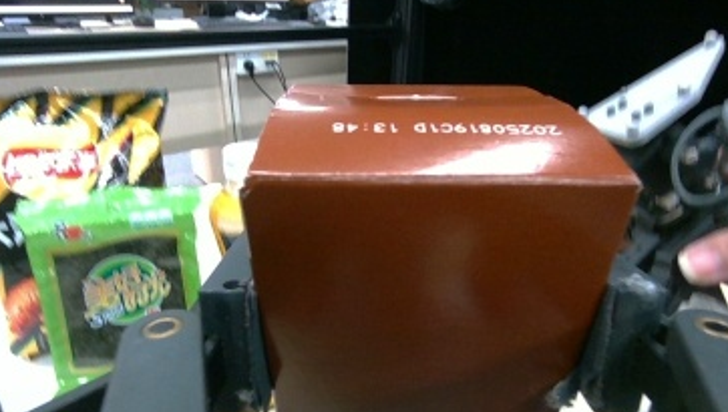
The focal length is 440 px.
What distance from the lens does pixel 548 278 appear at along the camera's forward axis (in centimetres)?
6.9

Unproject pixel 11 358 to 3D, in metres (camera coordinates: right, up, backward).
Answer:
(-0.287, -0.125, -0.356)

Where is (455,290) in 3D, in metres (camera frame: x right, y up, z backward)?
(0.015, -0.014, -0.070)

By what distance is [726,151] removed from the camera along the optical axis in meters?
0.208

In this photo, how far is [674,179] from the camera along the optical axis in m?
0.213

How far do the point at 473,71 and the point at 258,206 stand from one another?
141.1 centimetres

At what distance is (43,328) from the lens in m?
0.333

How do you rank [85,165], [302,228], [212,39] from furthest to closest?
[212,39], [85,165], [302,228]

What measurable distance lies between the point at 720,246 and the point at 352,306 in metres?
0.217

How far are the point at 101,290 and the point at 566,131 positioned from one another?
33.9 cm

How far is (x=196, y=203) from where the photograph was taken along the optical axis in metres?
0.330

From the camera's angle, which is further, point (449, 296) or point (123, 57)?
point (123, 57)

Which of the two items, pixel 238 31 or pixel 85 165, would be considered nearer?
pixel 85 165

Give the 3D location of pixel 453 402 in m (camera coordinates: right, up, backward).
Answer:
(0.017, -0.038, -0.083)

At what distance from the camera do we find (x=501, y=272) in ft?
0.225

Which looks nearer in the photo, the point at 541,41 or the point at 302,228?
the point at 302,228

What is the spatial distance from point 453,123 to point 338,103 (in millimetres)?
21

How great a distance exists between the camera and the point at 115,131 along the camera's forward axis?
344mm

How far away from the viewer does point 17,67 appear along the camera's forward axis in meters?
1.282

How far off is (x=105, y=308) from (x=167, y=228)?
7.4cm

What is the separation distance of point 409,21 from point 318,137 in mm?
1447

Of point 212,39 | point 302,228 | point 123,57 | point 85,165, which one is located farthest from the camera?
point 123,57

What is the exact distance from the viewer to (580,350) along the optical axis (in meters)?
0.078
